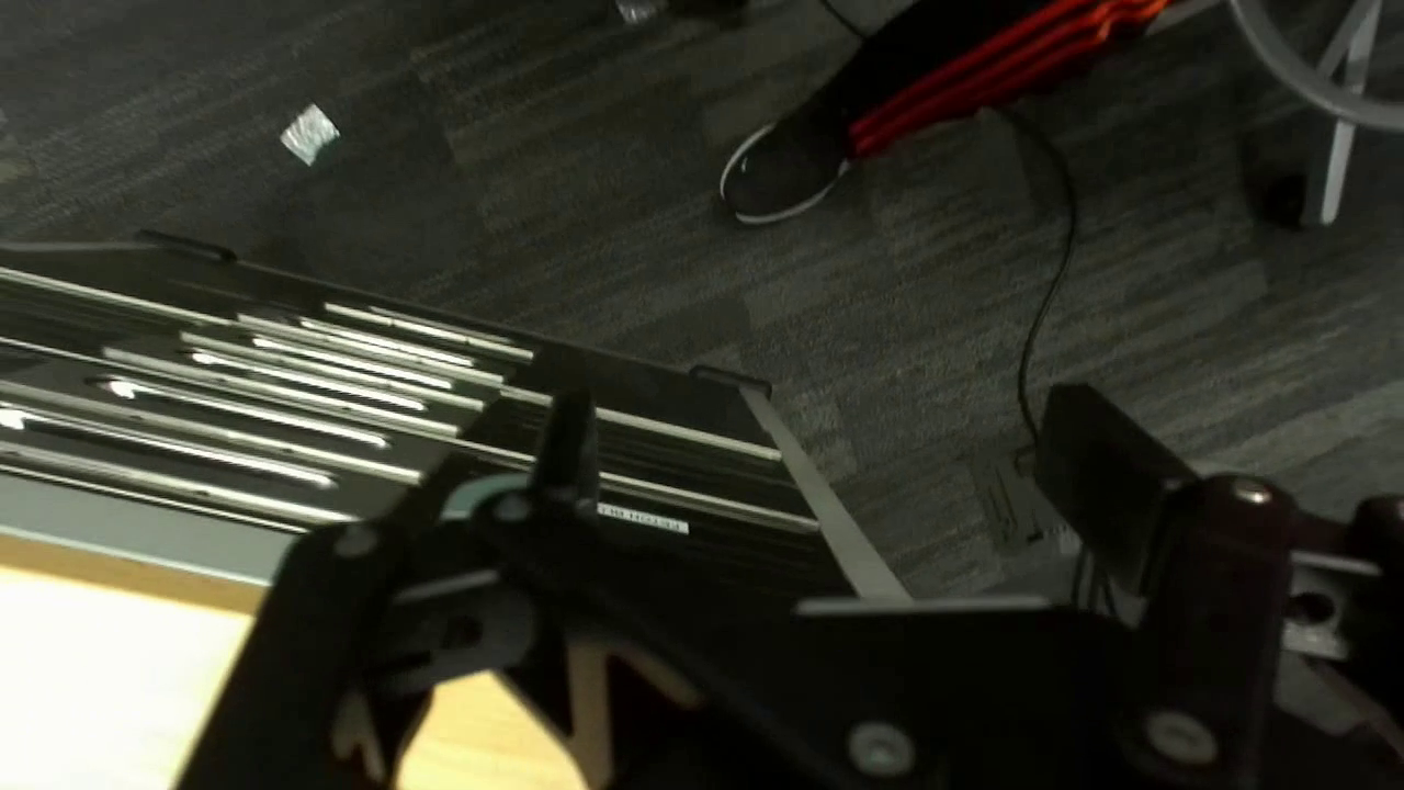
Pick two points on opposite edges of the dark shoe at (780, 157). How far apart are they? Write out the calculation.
Real span ≈ 12.9 cm
Edges: (764, 126), (806, 209)
Span in pixels = √((806 - 764)² + (209 - 126)²) = 93 px
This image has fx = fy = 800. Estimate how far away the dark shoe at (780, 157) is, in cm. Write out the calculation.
Depth = focal length · real span / span in pixels = 800 · 12.9 / 93 = 111.0 cm
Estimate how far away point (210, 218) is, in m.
1.150
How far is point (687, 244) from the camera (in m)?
1.182
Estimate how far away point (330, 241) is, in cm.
116.1
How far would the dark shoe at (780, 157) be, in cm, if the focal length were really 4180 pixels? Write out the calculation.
Depth = focal length · real span / span in pixels = 4180 · 12.9 / 93 = 579.8 cm
